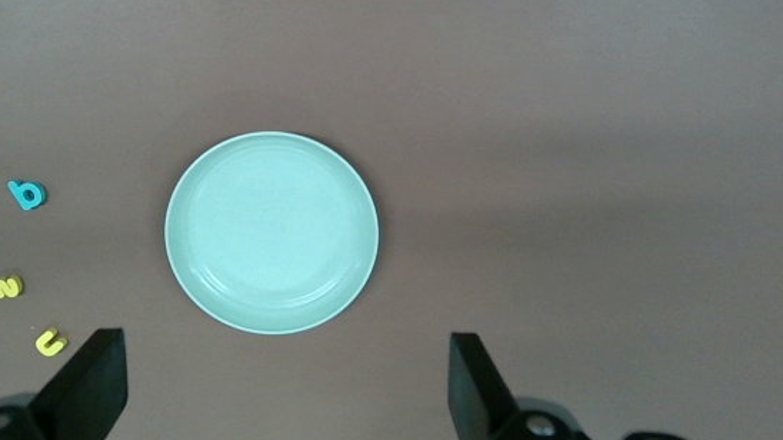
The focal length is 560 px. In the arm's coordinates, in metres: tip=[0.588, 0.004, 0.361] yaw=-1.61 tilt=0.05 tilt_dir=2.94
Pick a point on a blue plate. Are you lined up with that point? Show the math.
Blue plate: at (270, 227)
Spot straight below the gripper: (316, 149)
Gap right in the image ≈ -0.046 m
Gap up in the image ≈ -0.081 m
Image right, in the arm's axes = (cos(yaw), sin(yaw)) = (cos(-1.61), sin(-1.61)) = (-0.039, -0.999)
Image up, in the arm's axes = (-sin(yaw), cos(yaw)) = (0.999, -0.039)
Move = gap right · image right + gap up · image up = -0.046 · (-0.039, -0.999) + (-0.081) · (0.999, -0.039) = (-0.079, 0.049) m
Target = tip + move = (0.588, 0.004) + (-0.079, 0.049) = (0.509, 0.053) m
Distance to move = √((-0.079)² + 0.049²) = 0.093 m
Lined up (within 0.02 m)? 0.093 ≥ 0.02, so no
